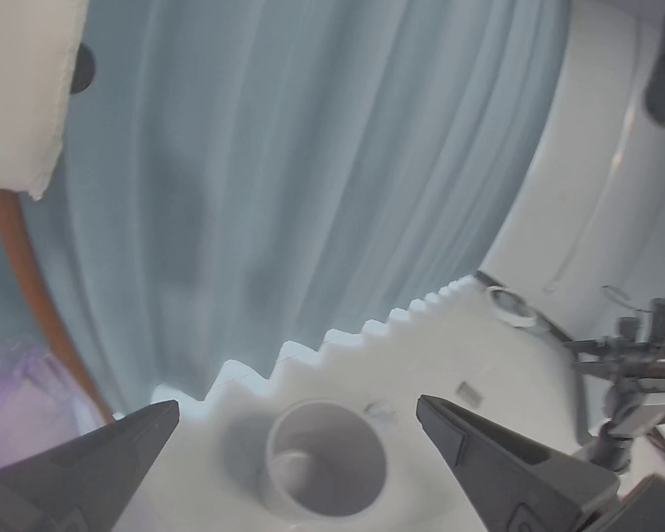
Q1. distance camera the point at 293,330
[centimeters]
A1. Looks like 88.5 cm.

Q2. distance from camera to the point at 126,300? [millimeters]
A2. The depth is 357 mm.

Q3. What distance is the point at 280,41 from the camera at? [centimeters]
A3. 30.0 cm from the camera.

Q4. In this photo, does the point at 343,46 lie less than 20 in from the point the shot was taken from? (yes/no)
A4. yes

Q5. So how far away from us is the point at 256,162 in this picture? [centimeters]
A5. Maybe 41.7 cm.

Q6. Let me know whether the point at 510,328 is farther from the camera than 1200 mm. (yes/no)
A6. yes

